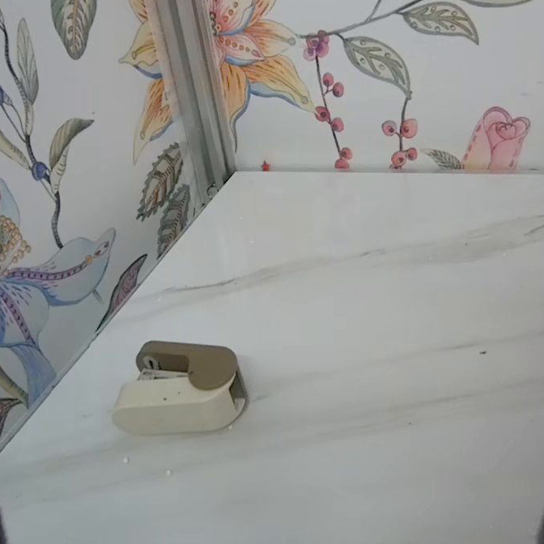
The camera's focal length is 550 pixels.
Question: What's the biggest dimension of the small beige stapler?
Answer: About 2.5 inches.

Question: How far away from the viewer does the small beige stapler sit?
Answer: About 10.7 inches.

